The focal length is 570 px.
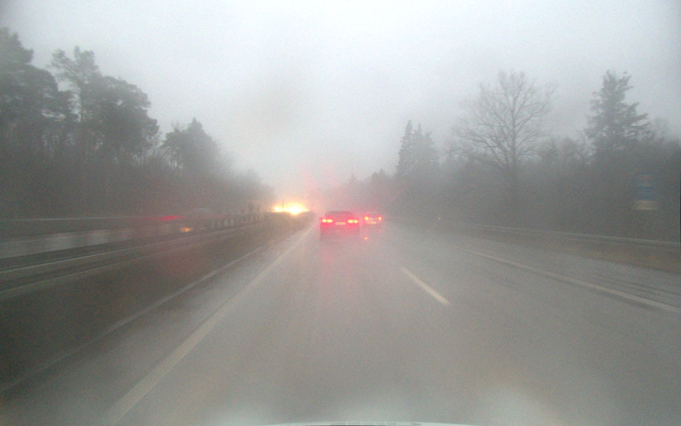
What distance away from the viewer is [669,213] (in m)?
18.4

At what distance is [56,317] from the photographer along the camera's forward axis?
5888mm

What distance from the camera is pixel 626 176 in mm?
18893

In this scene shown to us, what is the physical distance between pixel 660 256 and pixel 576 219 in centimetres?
275

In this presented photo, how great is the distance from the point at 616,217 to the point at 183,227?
45.4 feet

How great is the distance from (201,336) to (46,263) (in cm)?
246

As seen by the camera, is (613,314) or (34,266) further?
(613,314)

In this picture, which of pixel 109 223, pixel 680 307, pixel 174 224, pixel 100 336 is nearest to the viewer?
pixel 100 336

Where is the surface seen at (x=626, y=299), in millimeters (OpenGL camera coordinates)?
(9197, -2800, -18750)

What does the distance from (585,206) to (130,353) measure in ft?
55.0

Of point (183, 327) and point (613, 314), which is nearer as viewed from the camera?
point (183, 327)

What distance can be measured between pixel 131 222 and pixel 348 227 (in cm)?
1505

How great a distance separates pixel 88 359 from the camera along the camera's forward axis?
19.3 ft

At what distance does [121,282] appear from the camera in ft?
30.2

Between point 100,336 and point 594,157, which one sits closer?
point 100,336

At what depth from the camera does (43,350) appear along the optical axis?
5.29m

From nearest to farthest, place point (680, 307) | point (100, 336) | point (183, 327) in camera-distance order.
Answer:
1. point (100, 336)
2. point (183, 327)
3. point (680, 307)

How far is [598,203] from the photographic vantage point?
1924 cm

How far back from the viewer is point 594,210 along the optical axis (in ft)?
63.0

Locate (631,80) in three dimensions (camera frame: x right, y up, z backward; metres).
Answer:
(9.26, 3.97, -18.56)

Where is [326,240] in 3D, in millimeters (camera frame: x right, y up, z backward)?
(-855, -1286, -25153)

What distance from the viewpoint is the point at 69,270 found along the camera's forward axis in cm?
780

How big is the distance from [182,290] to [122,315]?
7.90ft
